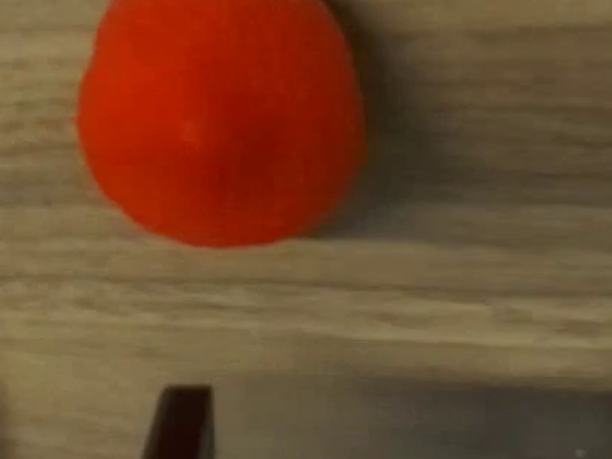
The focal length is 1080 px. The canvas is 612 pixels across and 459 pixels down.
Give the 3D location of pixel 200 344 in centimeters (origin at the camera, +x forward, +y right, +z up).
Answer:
(21.1, -2.1, -2.3)

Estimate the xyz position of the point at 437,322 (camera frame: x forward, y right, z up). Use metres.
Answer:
(0.203, 0.025, -0.018)

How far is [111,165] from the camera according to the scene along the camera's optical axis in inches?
6.08

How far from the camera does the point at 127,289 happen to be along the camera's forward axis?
0.208 metres

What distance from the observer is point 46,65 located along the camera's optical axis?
194mm

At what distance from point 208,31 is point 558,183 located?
74 mm

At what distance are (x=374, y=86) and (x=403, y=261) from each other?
0.033m

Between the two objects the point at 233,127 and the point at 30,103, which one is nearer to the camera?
the point at 233,127

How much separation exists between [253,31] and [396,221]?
0.191 feet

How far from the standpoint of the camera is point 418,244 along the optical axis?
198 millimetres

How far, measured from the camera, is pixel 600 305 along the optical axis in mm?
198

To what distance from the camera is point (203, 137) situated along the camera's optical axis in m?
0.143

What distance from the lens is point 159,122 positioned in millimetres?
144

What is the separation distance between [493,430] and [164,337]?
6.7cm

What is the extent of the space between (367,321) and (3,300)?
0.072 metres

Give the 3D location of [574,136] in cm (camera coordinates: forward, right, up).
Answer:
(18.7, 4.6, 1.6)

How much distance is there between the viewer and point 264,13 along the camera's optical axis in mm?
154

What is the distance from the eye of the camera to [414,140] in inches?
7.51
